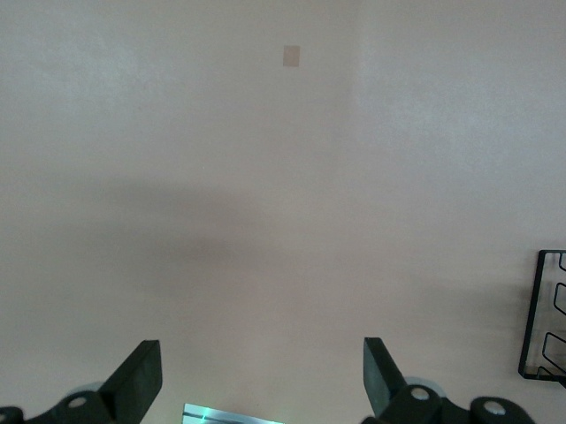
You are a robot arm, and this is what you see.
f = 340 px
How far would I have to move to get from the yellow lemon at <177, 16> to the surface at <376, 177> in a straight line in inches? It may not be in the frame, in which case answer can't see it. can't see it
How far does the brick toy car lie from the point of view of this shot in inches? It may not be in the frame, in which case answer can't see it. can't see it
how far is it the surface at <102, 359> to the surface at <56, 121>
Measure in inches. 17.1
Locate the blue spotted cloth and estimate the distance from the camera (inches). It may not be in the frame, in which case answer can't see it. can't see it
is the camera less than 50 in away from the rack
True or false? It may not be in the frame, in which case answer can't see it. true
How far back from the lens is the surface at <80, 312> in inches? 24.5
